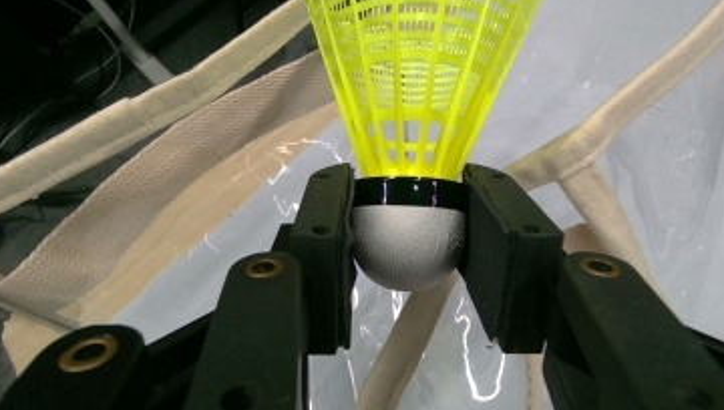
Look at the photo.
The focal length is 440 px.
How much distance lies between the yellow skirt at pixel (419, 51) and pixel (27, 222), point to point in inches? About 63.0 inches
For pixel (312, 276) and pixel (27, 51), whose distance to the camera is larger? Pixel (27, 51)
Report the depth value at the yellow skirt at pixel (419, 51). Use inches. About 3.1 inches
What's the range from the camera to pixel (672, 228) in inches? About 10.9 inches
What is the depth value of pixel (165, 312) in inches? About 12.9 inches
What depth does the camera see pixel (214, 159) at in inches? About 7.7 inches
